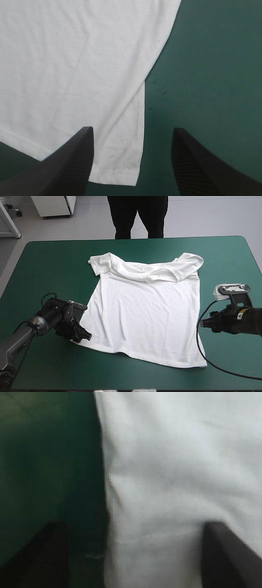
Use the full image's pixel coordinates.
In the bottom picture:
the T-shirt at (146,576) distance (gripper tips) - 1.1cm.
